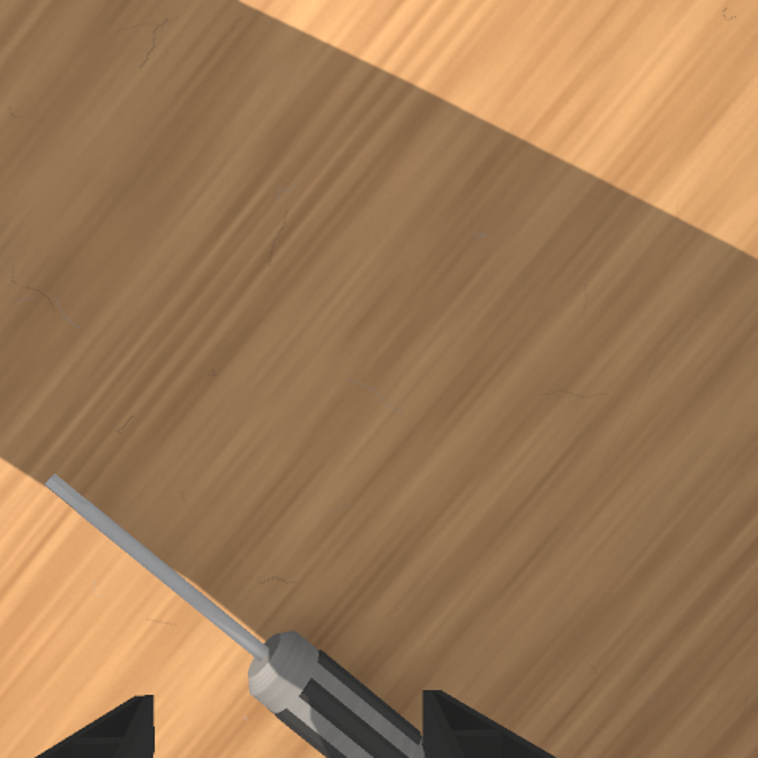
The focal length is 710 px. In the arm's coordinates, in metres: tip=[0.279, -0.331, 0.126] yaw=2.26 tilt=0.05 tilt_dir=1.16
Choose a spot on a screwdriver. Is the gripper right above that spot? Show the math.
Screwdriver: at (283, 667)
Where the gripper would land: (283, 579)
Gap right in the picture ~ -0.001 m
Gap up in the picture ~ -0.015 m
Picture right, in the arm's axes = (cos(yaw), sin(yaw)) = (cos(2.26), sin(2.26)) = (-0.636, 0.772)
Picture up, in the arm's axes = (-sin(yaw), cos(yaw)) = (-0.772, -0.636)
Move = gap right * picture right + gap up * picture up = -0.001 * (-0.636, 0.772) + (-0.015) * (-0.772, -0.636) = (0.012, 0.009) m
Target = tip + move = (0.279, -0.331) + (0.012, 0.009) = (0.291, -0.322) m
Length of the move = sqrt(0.012**2 + 0.009**2) = 0.015 m
Lined up (within 0.02 m)? 0.015 < 0.02, so yes
